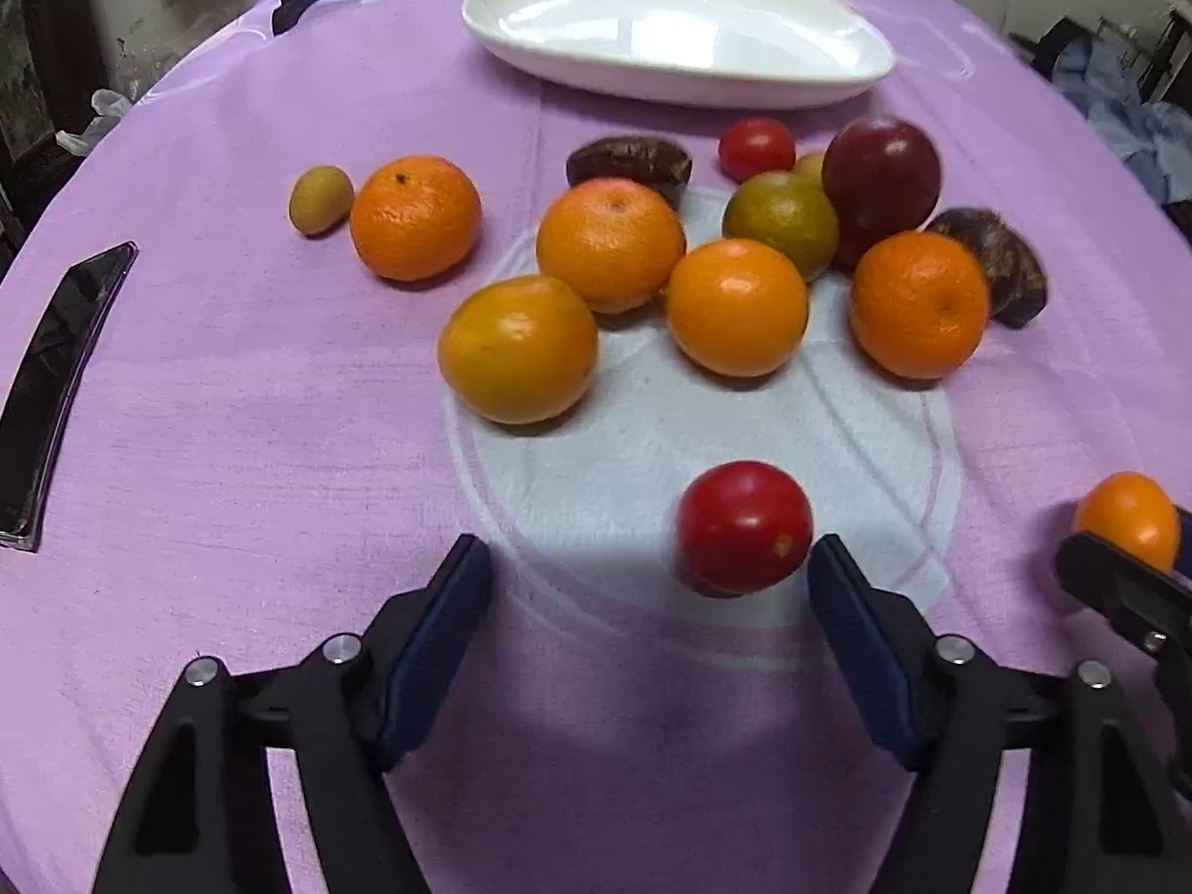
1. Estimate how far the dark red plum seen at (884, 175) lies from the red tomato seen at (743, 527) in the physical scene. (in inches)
4.3 in.
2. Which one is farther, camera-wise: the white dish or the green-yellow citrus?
The white dish.
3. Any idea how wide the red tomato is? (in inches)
1.1 in.
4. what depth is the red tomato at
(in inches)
4.0 in.
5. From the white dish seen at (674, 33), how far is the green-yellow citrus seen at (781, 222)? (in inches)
8.7 in.
